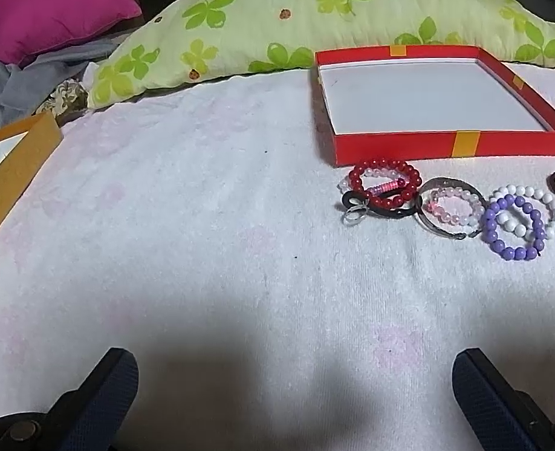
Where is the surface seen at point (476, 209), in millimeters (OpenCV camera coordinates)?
(159, -15, 268)

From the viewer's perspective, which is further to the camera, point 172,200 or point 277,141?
point 277,141

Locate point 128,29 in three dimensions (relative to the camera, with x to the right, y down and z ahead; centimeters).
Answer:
(-36.1, -47.4, 75.5)

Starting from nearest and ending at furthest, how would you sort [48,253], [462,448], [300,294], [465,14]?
[462,448] < [300,294] < [48,253] < [465,14]

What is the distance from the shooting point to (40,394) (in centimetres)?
22.2

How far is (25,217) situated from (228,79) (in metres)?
0.367

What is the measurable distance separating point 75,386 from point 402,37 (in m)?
0.594

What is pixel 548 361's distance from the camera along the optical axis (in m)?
0.178

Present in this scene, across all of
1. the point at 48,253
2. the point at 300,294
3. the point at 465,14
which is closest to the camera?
the point at 300,294

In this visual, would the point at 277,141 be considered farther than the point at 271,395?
Yes

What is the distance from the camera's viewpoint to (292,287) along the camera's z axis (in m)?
0.254

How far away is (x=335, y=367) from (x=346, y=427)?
1.50 inches

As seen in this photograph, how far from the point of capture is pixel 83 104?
1.966 feet

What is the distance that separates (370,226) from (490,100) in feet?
0.892

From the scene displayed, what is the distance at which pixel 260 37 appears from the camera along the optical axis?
20.49 inches

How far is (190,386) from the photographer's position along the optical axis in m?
0.216

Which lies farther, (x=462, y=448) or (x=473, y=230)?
(x=473, y=230)

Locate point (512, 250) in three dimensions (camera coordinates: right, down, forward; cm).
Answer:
(17.1, 1.6, 23.1)

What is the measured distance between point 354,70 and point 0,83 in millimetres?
706

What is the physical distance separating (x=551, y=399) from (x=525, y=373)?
27 millimetres

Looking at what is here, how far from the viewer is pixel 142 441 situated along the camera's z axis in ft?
0.655

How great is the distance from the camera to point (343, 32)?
1.661ft

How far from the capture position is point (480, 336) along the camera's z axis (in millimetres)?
201
